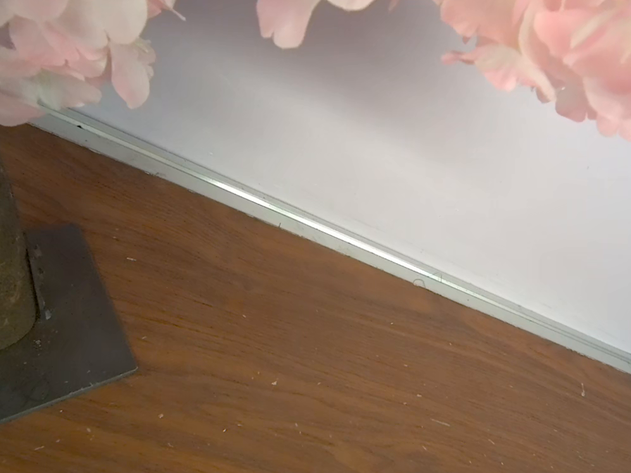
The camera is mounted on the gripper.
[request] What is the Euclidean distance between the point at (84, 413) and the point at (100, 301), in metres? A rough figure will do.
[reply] Approx. 0.08 metres.
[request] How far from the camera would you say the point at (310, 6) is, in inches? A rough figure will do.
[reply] Approx. 4 inches.
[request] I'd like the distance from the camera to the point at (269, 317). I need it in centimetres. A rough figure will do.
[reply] Approx. 42 centimetres.
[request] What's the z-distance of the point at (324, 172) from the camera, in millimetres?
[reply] Approx. 466 millimetres.
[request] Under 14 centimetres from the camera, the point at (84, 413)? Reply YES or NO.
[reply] NO.
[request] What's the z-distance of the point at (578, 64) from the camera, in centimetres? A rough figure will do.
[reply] Approx. 9 centimetres.
